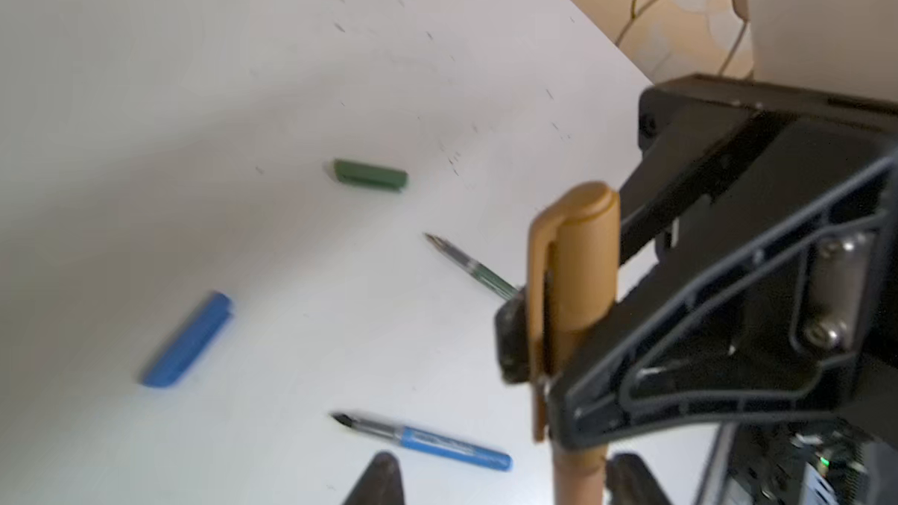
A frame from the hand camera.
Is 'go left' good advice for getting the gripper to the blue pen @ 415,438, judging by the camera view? yes
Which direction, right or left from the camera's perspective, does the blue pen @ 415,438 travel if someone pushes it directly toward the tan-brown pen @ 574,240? right
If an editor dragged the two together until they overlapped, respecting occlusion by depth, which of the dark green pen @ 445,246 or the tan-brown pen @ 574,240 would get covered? the dark green pen
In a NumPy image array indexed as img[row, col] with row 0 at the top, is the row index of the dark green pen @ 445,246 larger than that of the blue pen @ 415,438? no
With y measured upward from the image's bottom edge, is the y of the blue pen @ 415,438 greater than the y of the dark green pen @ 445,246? no
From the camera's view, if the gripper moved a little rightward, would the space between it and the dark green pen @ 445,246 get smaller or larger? larger
